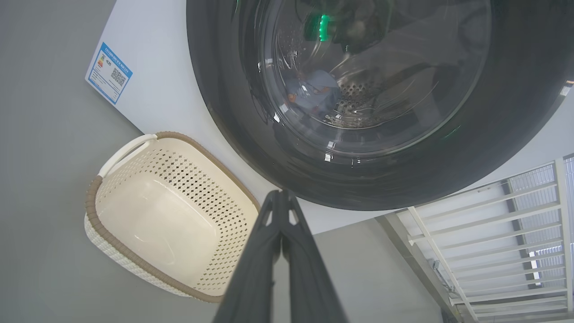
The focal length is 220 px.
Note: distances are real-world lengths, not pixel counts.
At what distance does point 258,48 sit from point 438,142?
11.22 inches

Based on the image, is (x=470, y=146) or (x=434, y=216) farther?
(x=434, y=216)

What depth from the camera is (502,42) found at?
0.750ft

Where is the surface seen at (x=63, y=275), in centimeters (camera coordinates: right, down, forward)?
(-32.4, 17.2, 29.9)

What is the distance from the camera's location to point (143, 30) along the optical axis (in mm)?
335

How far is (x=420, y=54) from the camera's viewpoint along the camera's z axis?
0.289 meters

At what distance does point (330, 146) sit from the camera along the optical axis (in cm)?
37.9

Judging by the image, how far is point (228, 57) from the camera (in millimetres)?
300

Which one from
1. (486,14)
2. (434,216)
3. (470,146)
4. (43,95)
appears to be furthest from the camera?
(434,216)

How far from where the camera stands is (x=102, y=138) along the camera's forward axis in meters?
0.422

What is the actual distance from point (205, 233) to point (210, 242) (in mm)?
25

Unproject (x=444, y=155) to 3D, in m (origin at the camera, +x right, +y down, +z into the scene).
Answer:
(0.222, -0.001, 0.304)

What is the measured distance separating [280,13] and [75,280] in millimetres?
487

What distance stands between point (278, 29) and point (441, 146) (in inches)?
11.13

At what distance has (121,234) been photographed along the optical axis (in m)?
0.391

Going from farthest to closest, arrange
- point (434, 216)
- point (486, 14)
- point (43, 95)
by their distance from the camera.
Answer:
point (434, 216), point (43, 95), point (486, 14)

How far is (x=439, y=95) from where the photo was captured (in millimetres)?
295

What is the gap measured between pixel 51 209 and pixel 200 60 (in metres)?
0.326

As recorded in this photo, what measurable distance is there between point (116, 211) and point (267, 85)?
36.5cm

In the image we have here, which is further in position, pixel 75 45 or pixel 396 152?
pixel 75 45

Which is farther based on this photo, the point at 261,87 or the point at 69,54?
the point at 69,54

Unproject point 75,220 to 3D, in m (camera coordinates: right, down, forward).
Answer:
(-0.340, 0.102, 0.340)

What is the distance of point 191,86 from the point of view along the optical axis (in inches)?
14.64
